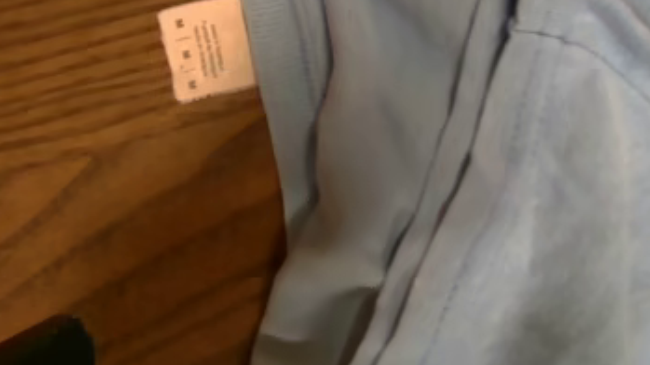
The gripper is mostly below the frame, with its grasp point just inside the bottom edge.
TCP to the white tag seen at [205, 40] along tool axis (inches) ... 3.5
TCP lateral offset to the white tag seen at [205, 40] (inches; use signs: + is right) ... -1.9
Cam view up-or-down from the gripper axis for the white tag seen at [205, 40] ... up
